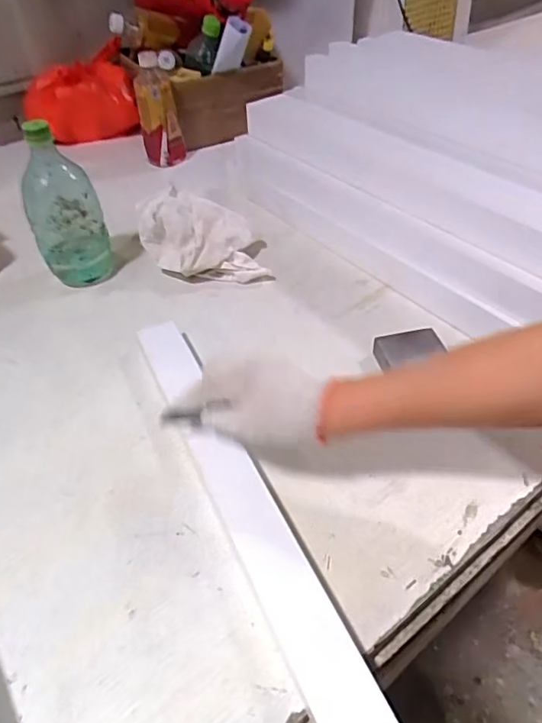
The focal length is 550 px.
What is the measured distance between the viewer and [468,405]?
0.40m

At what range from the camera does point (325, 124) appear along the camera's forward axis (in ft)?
2.55

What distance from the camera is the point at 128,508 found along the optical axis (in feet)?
1.63

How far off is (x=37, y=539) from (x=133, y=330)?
28.3 cm

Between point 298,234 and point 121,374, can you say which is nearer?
point 121,374

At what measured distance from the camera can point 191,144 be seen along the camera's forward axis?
1091mm

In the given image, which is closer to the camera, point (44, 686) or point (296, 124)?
point (44, 686)

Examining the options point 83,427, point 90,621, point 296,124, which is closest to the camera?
point 90,621

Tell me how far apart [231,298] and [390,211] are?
0.23 metres

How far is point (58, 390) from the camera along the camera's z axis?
2.038 ft

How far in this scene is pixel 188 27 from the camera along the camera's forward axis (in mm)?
1139

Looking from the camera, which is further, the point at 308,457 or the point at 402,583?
the point at 308,457

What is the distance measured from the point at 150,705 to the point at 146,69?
98.2 cm

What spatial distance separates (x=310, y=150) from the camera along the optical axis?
78.8 cm

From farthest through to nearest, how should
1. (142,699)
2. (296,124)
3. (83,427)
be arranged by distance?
(296,124), (83,427), (142,699)

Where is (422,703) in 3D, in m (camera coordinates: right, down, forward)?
(0.306, 0.691, 1.090)

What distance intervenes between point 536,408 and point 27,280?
27.66 inches

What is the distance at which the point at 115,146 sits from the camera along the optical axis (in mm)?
1161

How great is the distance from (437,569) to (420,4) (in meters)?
1.46

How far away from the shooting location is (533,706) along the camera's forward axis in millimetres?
1079

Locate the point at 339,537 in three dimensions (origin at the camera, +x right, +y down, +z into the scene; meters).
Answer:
(0.058, 0.150, 0.465)

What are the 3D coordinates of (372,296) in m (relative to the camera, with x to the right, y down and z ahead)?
(0.132, -0.084, 0.716)

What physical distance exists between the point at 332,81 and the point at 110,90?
20.67 inches
